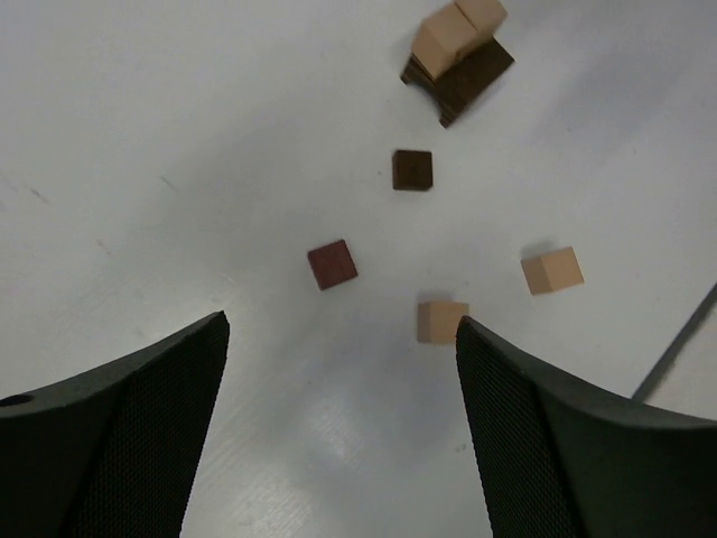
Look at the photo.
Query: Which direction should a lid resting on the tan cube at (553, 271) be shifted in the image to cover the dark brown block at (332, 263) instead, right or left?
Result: left
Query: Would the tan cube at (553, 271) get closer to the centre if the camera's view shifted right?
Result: yes
